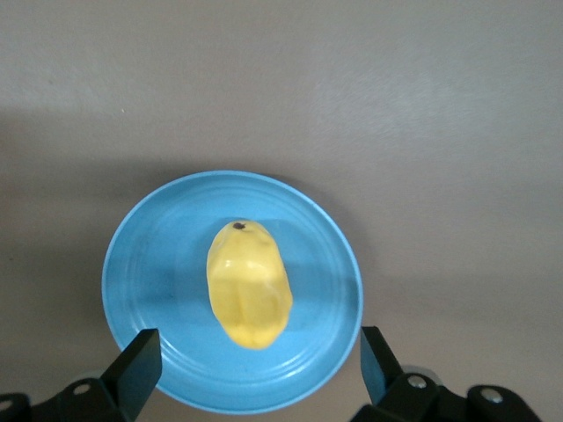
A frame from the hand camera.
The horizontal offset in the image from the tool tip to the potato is 0.009 metres to the left.
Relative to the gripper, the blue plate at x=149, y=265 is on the left.
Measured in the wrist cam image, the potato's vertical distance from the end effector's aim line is 0.011 metres up.
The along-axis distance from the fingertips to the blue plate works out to 0.108 metres.
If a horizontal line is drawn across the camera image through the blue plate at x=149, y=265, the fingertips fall below it.
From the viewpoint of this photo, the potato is 0.209 metres away.
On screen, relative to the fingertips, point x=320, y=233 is higher.
